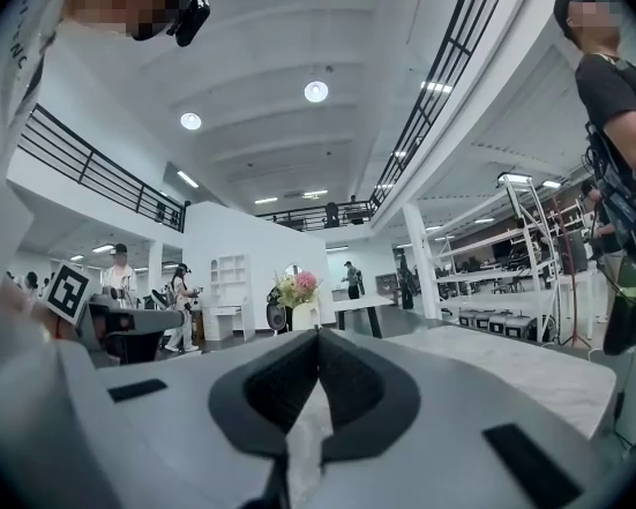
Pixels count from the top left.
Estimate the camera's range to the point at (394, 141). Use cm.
500.9
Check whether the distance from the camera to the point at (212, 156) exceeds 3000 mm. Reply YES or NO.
YES.
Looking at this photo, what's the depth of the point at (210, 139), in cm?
438.0
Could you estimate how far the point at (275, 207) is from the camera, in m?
8.607
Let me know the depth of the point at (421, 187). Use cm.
251.6
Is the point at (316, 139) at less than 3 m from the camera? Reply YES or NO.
NO.
